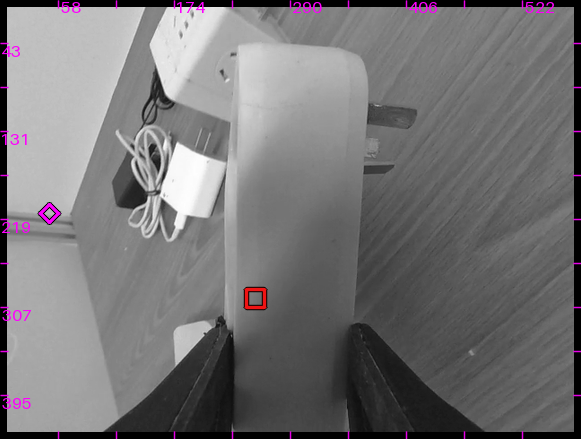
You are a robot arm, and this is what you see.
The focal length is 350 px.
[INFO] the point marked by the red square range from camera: 80 mm
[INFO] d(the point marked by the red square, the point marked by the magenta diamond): 554 mm
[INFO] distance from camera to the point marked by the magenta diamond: 512 mm
